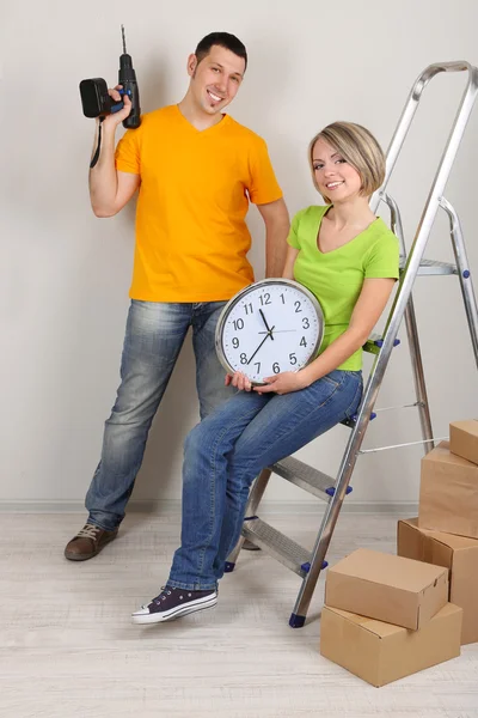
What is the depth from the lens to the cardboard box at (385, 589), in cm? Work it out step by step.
Edge pixels: (326, 572), (447, 603)
True size across the line of sight ≈ 29.9 cm
Apparent size = sqrt((447 - 326)^2 + (603 - 572)^2) = 125 px
Focal length ≈ 960 px
Depth = focal length * true size / apparent size = 960 * 29.9 / 125 = 229.6 cm
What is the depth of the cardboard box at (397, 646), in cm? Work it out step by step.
Edge pixels: (320, 647), (460, 644)
True size across the line of sight ≈ 33.5 cm
Apparent size = sqrt((460 - 320)^2 + (647 - 644)^2) = 140 px
Depth = focal length * true size / apparent size = 960 * 33.5 / 140 = 229.7 cm
